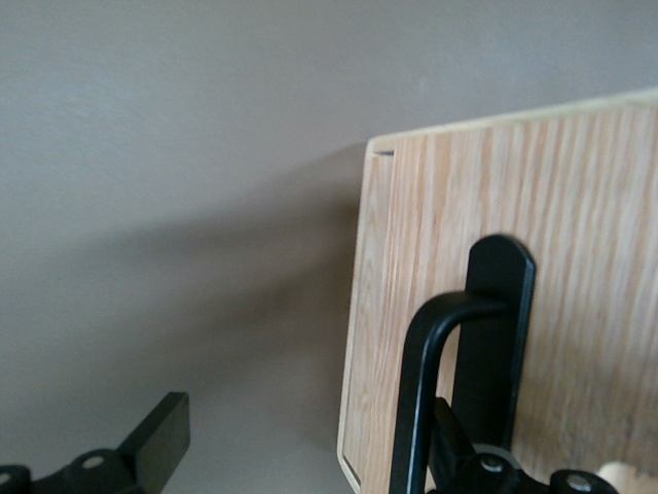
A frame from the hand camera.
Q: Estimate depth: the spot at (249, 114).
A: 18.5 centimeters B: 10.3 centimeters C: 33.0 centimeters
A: C
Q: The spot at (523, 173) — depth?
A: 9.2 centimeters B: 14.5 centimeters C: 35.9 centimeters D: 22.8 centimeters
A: B
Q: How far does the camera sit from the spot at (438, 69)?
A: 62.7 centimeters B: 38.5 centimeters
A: B
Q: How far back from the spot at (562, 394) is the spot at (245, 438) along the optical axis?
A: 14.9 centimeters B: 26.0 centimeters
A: B
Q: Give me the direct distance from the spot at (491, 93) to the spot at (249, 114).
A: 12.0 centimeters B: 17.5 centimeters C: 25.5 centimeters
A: C
